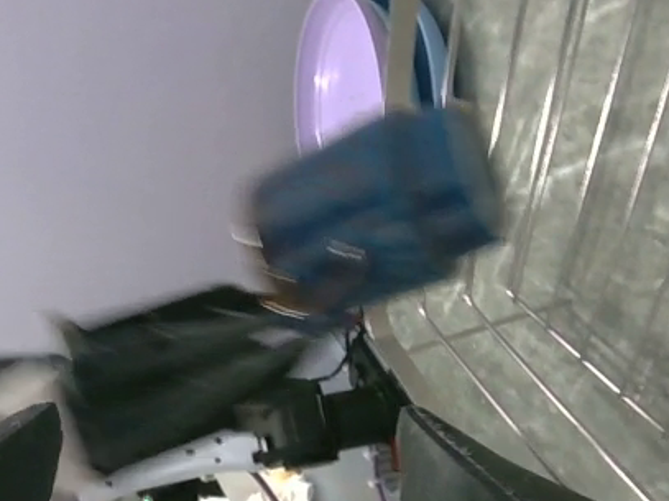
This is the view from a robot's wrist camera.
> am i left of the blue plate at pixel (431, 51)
Yes.
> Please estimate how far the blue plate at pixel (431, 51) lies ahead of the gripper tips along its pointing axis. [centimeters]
Roughly 34.9 centimeters.
